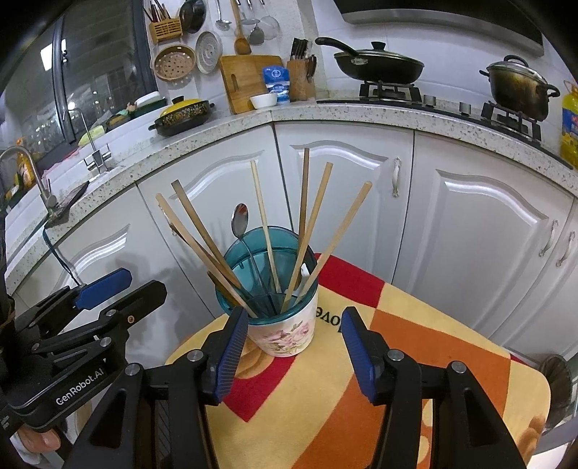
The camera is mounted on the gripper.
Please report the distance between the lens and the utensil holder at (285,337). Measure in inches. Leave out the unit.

9.5

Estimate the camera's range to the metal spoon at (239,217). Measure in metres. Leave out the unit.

0.261

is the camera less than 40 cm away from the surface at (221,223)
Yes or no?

No

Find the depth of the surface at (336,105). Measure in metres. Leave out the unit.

0.452

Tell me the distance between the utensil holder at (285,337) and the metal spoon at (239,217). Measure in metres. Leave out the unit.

0.152

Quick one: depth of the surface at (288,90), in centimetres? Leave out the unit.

77.8

